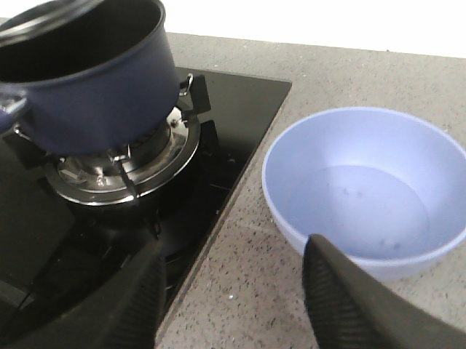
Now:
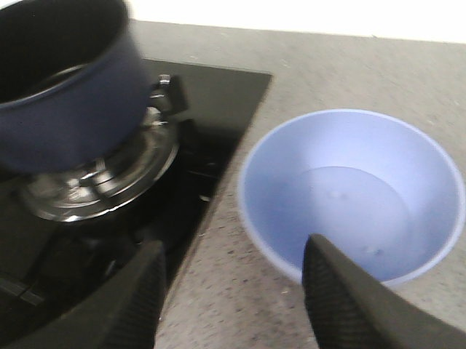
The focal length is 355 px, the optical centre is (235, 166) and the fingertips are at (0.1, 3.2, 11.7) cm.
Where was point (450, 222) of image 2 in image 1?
out of view
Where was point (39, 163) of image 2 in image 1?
[72, 144]
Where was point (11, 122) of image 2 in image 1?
[48, 100]
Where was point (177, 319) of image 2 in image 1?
[195, 300]
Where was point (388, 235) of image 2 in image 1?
[405, 230]
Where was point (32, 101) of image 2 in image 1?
[70, 81]
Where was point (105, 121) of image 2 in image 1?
[136, 107]
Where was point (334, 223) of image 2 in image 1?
[351, 217]
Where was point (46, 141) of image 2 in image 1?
[82, 121]
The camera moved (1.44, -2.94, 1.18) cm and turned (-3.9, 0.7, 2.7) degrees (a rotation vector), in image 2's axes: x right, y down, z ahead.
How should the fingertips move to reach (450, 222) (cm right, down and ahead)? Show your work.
Match in image 1: out of view, so can't triangulate
Estimated depth ≈ 22.3 cm
Right of the camera ≈ 13.3 cm
Down from the camera ≈ 3.5 cm
From the fingertips = (right, down, depth) - fingertips = (13.3, 3.5, 22.3) - (0.1, 3.2, 11.7) = (13.2, 0.3, 10.6) cm
Between the fingers? no
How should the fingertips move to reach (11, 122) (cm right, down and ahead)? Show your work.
Match in image 1: (48, 100)
Lens distortion: small
Without the rotation = (48, 100) rotated by (3.9, -0.7, -2.7) degrees = (36, 83)
Shift in y = 83 - 122 = -39 px
Pixels from centre = 83 - 166 = -83 px
Depth = (focal length · move down - pixels from centre · move ahead) / shift = (355 · (-2.94) - (-83) · 1.18) / (-39) = (-1043.7 - (-97.94)) / (-39) = -945.76 / (-39) = 24.3 cm
Right of the camera ≈ -15.2 cm
Down from the camera ≈ -3.0 cm
From the fingertips = (right, down, depth) - fingertips = (-15.2, -3.0, 24.3) - (0.1, 3.2, 11.7) = (-15.3, -6.2, 12.6) cm
Between the fingers? no
